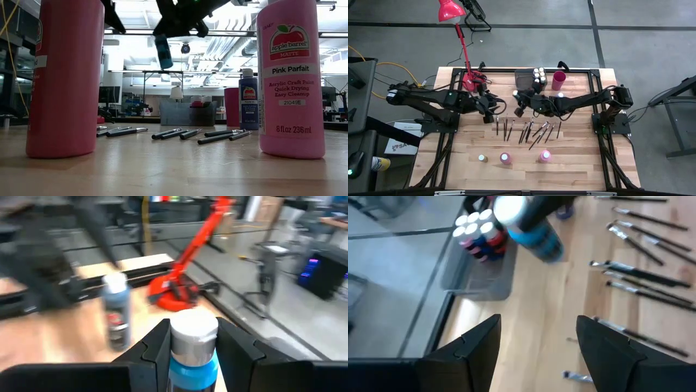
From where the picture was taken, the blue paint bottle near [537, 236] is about 14.6 centimetres away.
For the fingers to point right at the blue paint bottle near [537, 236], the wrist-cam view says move up.
